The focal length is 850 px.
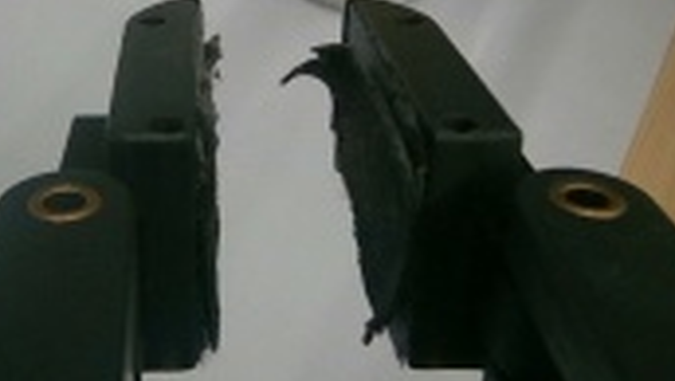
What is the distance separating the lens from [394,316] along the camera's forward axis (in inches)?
3.47

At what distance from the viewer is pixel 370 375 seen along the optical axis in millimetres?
227

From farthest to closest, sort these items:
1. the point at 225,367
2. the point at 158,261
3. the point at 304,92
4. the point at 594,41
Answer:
the point at 594,41
the point at 304,92
the point at 225,367
the point at 158,261

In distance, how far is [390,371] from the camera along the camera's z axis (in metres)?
0.230

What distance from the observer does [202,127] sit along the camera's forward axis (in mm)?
89

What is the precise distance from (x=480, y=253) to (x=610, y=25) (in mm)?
249

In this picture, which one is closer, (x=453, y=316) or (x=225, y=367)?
(x=453, y=316)

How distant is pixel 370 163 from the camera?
0.312 ft

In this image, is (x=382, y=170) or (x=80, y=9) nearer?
(x=382, y=170)

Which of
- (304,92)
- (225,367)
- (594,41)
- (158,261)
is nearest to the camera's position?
(158,261)

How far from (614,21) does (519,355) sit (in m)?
0.257

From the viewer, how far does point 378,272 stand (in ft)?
0.302

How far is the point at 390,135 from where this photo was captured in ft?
0.293

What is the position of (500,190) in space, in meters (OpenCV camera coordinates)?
(0.015, 0.000, 0.082)

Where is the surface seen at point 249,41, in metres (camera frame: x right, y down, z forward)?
(-0.026, -0.044, 0.248)

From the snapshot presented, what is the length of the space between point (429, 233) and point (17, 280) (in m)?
0.038

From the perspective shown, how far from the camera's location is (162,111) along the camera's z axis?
85 mm

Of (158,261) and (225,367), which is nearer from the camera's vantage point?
(158,261)

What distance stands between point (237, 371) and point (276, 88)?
0.081m

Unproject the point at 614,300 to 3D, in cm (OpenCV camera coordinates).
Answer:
(1.9, 0.8, 6.6)

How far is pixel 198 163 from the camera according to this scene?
84 mm

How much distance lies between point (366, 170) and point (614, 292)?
0.036m
